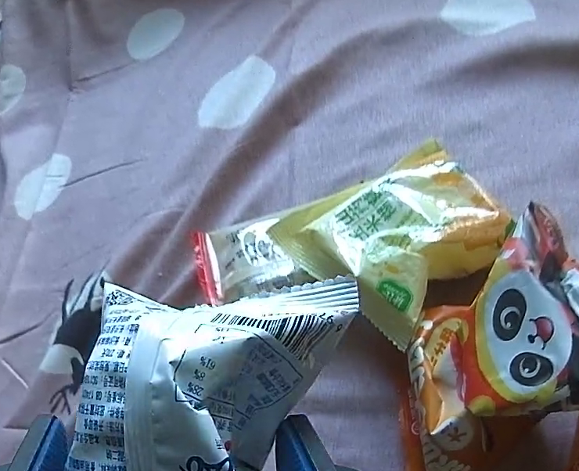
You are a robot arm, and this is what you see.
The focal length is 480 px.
Query: Hey, which is nearer the camera, the panda packet seen at column 534, row 345 or the spot at pixel column 387, row 328?
Result: the panda packet seen at column 534, row 345
Query: how far past the silver snack packet seen at column 188, row 383 is the spot at pixel column 235, row 40, depth-wise
Result: ~29.2 centimeters
Query: Where along the depth axis is the spot at pixel column 246, row 356, counting from the camera?
Result: ~10.0 centimeters
Query: Depth-wise, how much farther is the spot at pixel column 42, row 87 than the spot at pixel column 22, row 192?
Result: ~6.7 centimeters
Query: Which one's nearer, the spot at pixel column 209, row 164 or the spot at pixel column 194, row 278?
Result: the spot at pixel column 194, row 278
